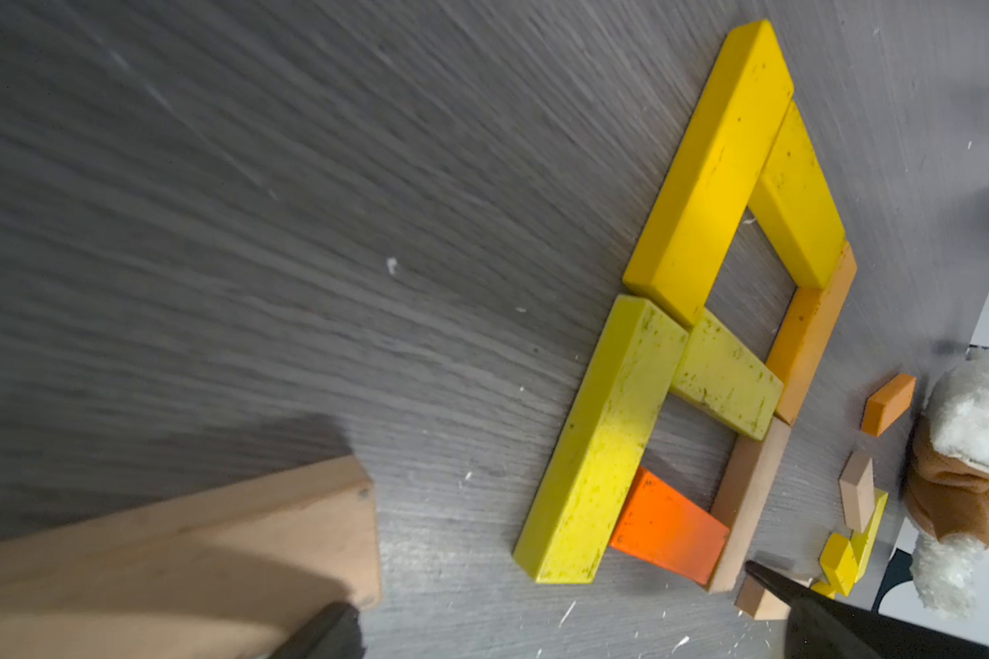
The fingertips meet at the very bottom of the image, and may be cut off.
Input: what's the in-plane offset to the orange plank at x=815, y=308 from the tool tip's line
(in cm)
Output: 12.9cm to the right; 1.8cm up
Input: How far across, left or right, is the orange block at x=670, y=534 from the jaws (cm)?
Output: 4.4cm to the right
Input: distance camera the orange plank at x=815, y=308
(in cm)
Output: Approx. 22.2cm
Input: By how much should the gripper move forward to bring its tips level with the orange block at x=670, y=534 (cm)?
Output: Approx. 7.0cm
